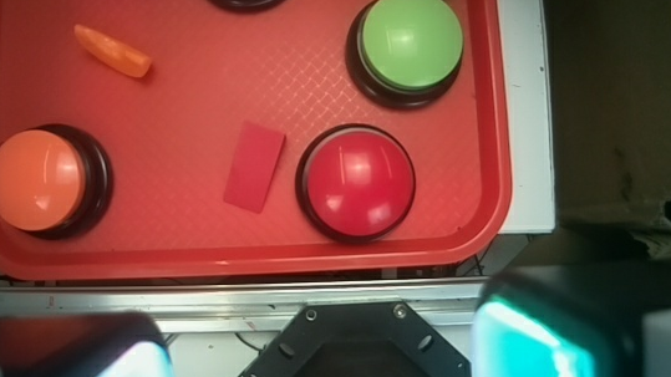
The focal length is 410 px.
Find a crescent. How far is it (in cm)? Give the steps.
Pixel: (115, 51)
Endpoints: (74, 34), (147, 71)
Span in pixels = √((147 − 74)² + (71 − 34)²) = 82 px
True span ≈ 5.9 cm
Distance = focal length × true span / span in pixels = 410 × 5.9 / 82 = 29.5 cm
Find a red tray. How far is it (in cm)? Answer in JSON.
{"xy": [468, 197], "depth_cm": 31.2}
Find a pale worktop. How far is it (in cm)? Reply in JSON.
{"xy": [525, 111], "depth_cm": 32.2}
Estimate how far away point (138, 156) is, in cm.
30.3
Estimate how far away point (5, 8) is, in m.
0.308
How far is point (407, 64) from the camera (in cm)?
28.9
